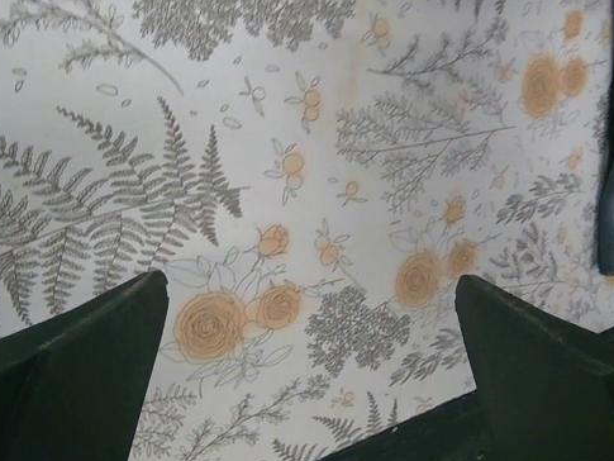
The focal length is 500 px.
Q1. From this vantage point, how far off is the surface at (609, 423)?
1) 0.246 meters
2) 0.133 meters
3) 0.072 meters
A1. 3)

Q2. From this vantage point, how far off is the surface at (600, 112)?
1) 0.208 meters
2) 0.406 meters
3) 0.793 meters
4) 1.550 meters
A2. 2)

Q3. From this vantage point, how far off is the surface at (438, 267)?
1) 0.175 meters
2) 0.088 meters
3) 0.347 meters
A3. 3)

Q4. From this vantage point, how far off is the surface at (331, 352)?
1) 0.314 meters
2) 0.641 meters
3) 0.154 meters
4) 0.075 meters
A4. 1)

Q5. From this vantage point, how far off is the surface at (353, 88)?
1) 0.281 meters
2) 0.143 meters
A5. 1)

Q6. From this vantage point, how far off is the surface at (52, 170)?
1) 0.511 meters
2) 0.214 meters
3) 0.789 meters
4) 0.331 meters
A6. 2)

